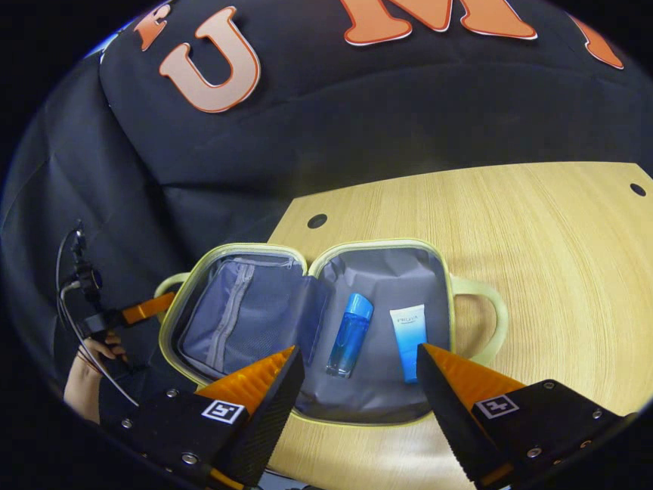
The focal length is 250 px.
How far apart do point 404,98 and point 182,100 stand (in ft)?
1.72

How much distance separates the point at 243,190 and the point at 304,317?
0.51 metres

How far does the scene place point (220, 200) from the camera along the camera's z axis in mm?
710

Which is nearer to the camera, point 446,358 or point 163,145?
point 446,358

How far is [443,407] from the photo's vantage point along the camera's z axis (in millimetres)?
83

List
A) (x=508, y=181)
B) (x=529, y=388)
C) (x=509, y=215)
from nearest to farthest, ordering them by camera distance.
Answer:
(x=529, y=388)
(x=509, y=215)
(x=508, y=181)

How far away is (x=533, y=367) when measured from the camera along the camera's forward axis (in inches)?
7.16

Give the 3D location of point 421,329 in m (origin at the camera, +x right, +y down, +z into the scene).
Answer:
(0.125, 0.129, 0.293)

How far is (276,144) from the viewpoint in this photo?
0.53 m

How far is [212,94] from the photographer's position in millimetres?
413

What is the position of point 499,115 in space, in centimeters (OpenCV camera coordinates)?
(33.3, -29.8, 32.7)

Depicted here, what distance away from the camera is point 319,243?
0.54 metres

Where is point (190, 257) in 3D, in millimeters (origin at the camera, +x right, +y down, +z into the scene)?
(-504, 50, 800)

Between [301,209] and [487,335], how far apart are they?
57.2 centimetres

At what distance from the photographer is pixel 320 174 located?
1.981 feet

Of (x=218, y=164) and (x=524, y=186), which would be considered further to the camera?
(x=218, y=164)

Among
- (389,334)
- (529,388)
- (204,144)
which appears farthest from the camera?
(204,144)

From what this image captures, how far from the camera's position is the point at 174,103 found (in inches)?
16.89

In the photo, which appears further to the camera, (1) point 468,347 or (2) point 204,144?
(2) point 204,144

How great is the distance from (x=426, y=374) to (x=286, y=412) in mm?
84

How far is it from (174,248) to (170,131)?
439 millimetres

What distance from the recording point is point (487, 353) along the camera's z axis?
0.19 metres

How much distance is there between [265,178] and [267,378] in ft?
2.04
